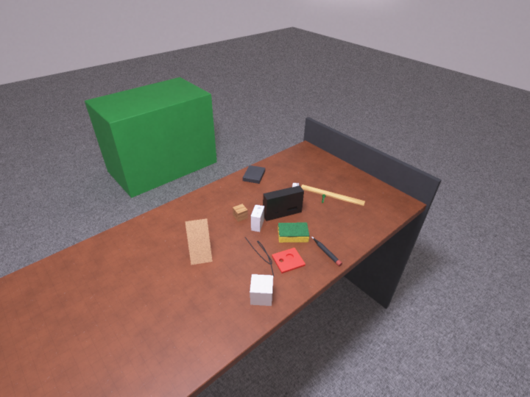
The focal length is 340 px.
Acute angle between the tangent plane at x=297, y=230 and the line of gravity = 90°
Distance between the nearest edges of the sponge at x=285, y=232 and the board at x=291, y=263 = 0.03 m
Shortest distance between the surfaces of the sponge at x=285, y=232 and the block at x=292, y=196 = 0.05 m
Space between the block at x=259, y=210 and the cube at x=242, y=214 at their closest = 0.03 m
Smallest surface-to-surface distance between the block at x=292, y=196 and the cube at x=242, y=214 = 0.06 m
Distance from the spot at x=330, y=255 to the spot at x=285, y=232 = 0.17 m
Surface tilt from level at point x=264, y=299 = 90°
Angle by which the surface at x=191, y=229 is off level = 62°
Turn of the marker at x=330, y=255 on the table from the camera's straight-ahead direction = 33°
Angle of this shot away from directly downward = 51°
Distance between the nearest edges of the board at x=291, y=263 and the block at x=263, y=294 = 0.06 m
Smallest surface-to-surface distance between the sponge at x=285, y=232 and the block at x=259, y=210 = 0.06 m
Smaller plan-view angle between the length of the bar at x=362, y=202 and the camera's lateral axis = 23°
